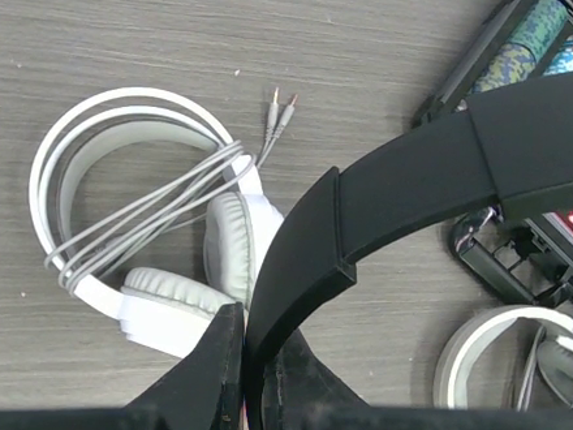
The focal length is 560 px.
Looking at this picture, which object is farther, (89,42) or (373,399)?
(373,399)

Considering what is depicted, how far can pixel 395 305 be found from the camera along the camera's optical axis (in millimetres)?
548

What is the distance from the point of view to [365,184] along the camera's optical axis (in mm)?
89

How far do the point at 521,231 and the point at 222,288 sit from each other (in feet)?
1.054

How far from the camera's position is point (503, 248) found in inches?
22.71

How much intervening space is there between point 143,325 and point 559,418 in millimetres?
373

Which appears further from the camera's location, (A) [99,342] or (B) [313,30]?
(B) [313,30]

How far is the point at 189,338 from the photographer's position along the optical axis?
382 millimetres

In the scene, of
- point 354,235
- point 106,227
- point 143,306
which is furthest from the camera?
point 106,227

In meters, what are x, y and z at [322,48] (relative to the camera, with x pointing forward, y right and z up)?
(0.558, 0.034, 0.159)

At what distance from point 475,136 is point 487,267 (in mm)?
515

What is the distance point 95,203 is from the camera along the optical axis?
0.464 meters

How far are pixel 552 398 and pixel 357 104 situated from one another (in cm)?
36.3

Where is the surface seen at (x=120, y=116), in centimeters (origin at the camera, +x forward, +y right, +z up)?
(44.4, -13.1, 7.7)

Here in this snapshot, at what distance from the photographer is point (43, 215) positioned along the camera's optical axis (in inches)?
16.10

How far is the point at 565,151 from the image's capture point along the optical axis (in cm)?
7.4

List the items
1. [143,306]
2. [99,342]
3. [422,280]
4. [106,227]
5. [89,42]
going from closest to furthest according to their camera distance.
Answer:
[143,306] < [106,227] < [99,342] < [89,42] < [422,280]

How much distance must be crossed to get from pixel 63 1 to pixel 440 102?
34.5 cm

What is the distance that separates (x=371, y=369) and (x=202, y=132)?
26.9 cm

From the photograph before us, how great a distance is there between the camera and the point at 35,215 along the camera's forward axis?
1.336 feet

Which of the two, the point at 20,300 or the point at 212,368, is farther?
the point at 20,300

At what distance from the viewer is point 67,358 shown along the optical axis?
0.440 meters

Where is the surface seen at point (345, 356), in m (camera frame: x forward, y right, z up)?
(0.523, 0.055, -0.133)
